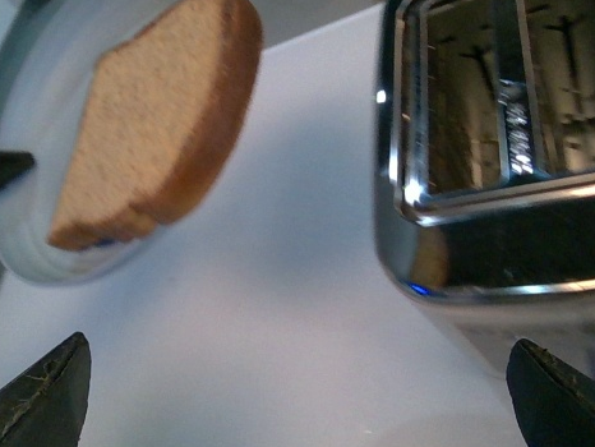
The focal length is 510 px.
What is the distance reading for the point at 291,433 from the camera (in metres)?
0.437

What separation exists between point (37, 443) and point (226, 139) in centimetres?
12.2

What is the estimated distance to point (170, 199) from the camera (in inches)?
7.02

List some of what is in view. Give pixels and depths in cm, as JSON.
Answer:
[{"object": "plate", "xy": [67, 56], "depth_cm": 31.8}]

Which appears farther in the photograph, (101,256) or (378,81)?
(378,81)

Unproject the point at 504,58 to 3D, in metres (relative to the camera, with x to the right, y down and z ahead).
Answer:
(0.108, -0.086, 0.277)

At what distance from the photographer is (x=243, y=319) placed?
1.726 ft

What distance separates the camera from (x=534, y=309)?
8.80 inches

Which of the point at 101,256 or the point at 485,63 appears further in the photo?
the point at 485,63

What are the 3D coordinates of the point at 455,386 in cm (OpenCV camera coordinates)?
(11.9, 12.4, 39.0)

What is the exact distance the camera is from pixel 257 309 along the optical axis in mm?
523

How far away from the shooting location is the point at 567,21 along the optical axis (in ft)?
1.051

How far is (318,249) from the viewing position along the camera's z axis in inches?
20.50

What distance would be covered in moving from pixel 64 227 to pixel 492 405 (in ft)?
1.029

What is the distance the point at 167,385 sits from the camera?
534 mm

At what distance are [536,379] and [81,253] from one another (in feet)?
0.728

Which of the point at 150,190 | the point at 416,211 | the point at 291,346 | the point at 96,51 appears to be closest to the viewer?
the point at 150,190

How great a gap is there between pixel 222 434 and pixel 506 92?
0.379 m
